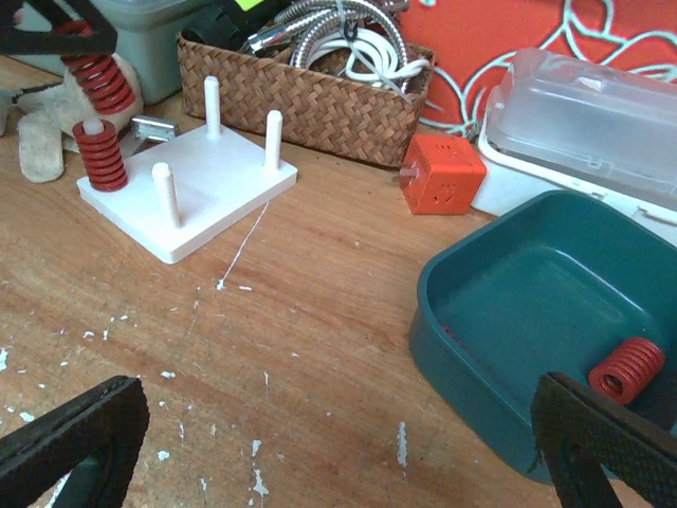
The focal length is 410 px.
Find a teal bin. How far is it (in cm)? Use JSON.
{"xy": [536, 295], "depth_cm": 36.1}
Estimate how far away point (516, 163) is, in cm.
38.1
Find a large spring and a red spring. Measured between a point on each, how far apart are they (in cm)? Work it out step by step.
Large spring: pixel (95, 134), depth: about 31.2 cm
Red spring: pixel (628, 369), depth: about 28.7 cm
Difference across the image: about 42.8 cm
Depth difference = 31.2 - 28.7 = 2.5 cm
Straight-line distance = sqrt(difference across the image^2 + depth difference^2) = sqrt(42.8^2 + 2.5^2) = 42.9 cm
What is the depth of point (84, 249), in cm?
31.9
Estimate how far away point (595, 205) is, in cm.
36.5
